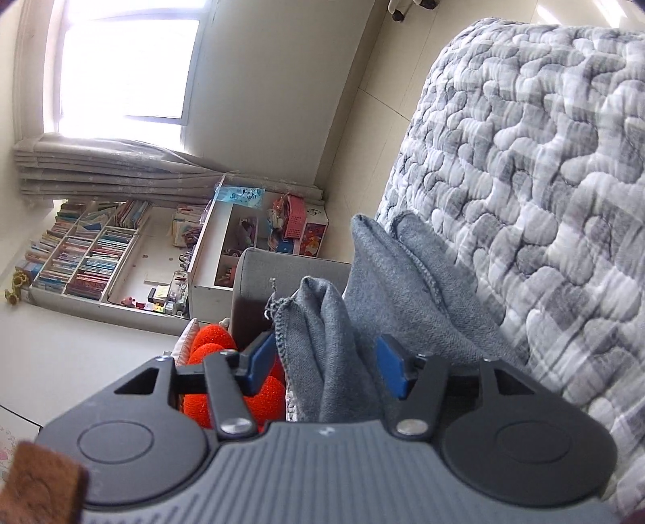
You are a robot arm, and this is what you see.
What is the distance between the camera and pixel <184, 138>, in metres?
Depth: 1.715 metres.

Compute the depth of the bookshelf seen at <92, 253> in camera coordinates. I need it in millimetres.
1380 millimetres or so.

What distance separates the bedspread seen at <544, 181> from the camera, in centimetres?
Maybe 9.9 centimetres.

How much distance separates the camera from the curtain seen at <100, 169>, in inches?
It's roughly 60.2 inches from the lens.

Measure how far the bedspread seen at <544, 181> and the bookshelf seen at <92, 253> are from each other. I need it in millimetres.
Roughly 1946 millimetres.

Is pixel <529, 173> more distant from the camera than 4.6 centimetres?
yep

